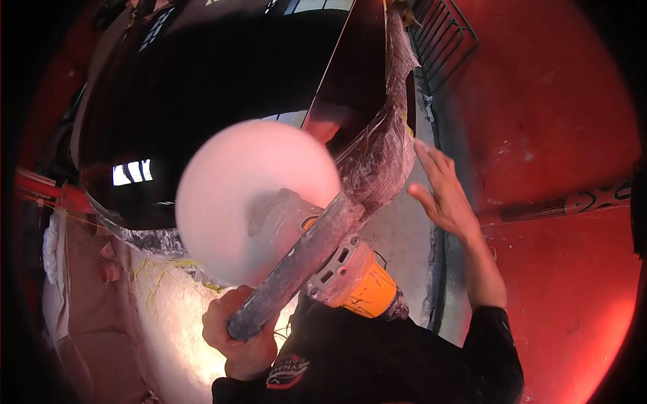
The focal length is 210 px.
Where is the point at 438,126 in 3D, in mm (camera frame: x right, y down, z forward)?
(1146, -938, 2004)

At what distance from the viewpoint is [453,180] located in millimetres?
299

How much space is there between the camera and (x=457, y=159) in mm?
1695

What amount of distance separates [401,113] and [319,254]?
1.623ft

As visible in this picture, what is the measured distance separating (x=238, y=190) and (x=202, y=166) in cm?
5.6

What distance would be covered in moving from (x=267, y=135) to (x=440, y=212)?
0.27 m

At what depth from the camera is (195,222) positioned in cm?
21.8

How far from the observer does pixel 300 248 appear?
5.00 inches

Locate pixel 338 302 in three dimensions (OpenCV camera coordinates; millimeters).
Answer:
(2, 101, 211)

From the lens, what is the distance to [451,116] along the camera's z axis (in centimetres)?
170.0

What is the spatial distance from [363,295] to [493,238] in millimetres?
1388

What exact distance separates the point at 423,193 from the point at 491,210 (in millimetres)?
1263

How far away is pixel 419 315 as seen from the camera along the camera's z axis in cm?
143.4

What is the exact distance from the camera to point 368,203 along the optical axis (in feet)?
1.92

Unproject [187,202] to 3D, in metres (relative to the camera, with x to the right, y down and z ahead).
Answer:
(-0.186, -0.009, 0.210)

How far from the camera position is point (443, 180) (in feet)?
0.96

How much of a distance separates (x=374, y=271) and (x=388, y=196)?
16.37 inches

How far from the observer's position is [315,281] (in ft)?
0.65
